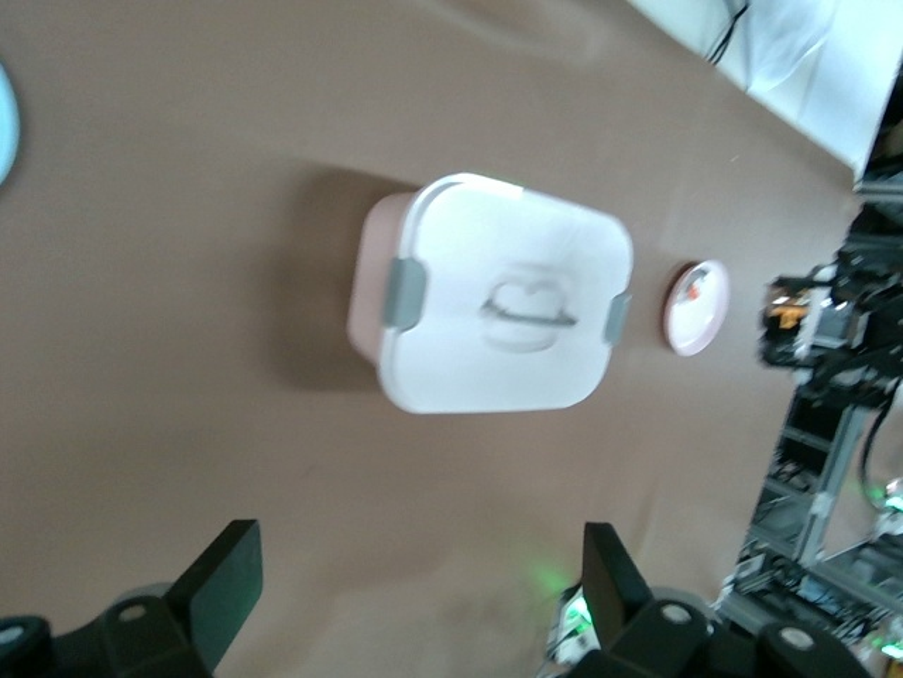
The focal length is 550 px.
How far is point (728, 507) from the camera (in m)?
1.417
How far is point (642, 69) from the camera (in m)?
0.817
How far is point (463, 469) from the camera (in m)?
0.823
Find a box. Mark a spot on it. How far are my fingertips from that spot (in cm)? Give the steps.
Where the fingertips would meet: at (421, 552), depth ≈ 16.4 cm
Box: at (466, 254), depth ≈ 53.3 cm
Ahead = object depth - fingertip depth = 53.3 - 16.4 = 36.9 cm
Right of the fingertips ≈ 2.0 cm
Down from the fingertips ≈ -15.0 cm
Distance = sqrt(ahead^2 + right^2 + down^2) = sqrt(36.9^2 + 2.0^2 + (-15.0)^2) = 39.9 cm
